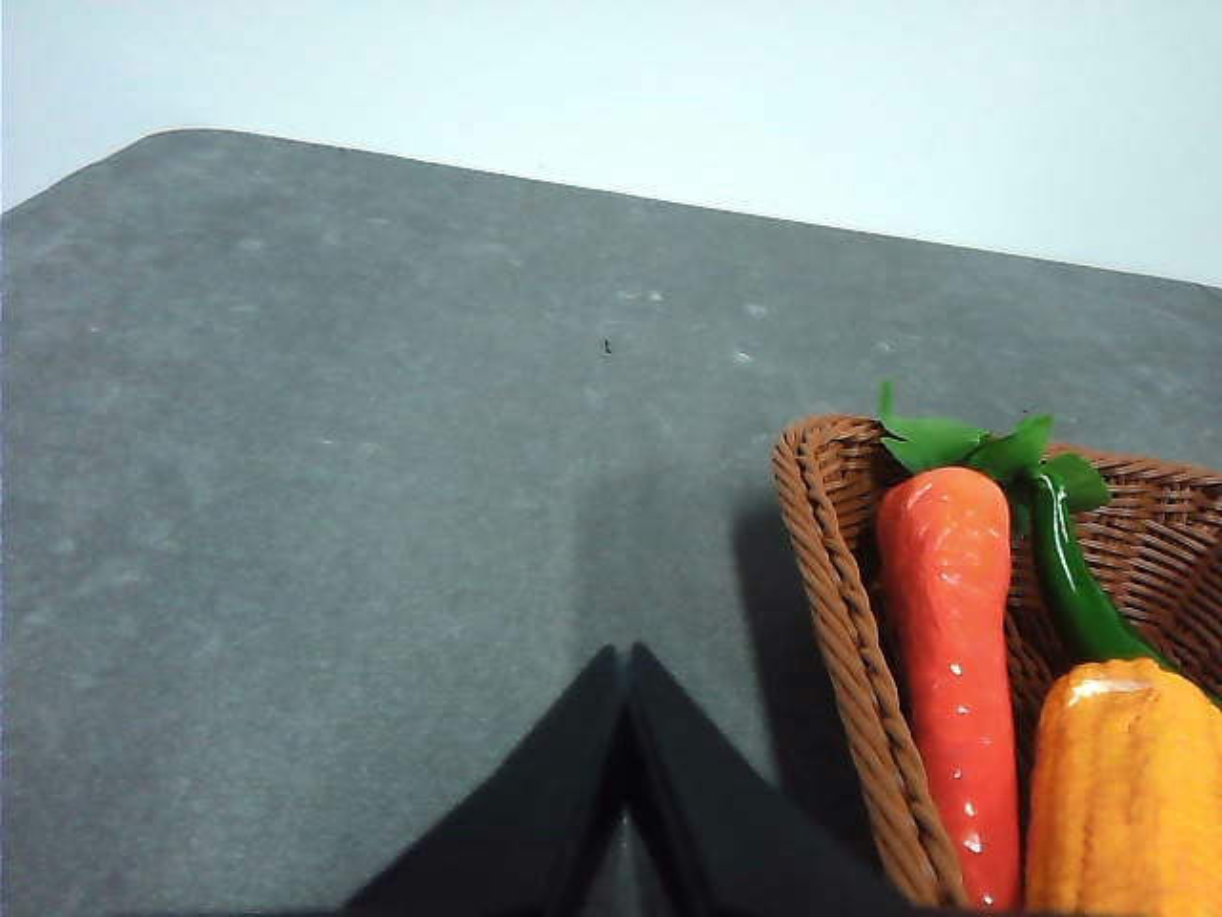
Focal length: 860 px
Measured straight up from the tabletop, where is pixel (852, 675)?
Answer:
6.5 centimetres
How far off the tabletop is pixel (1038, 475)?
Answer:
6.8 centimetres
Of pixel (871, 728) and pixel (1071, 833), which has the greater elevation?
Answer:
Pixel (871, 728)
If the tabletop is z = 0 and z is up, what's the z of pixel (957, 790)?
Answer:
3.5 centimetres
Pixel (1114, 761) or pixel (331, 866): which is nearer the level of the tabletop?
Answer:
Pixel (331, 866)
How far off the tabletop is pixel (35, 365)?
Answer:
0.0 centimetres
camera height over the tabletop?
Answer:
21.2 centimetres
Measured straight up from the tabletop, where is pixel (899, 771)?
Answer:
6.4 centimetres
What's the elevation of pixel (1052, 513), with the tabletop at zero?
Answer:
6.0 centimetres
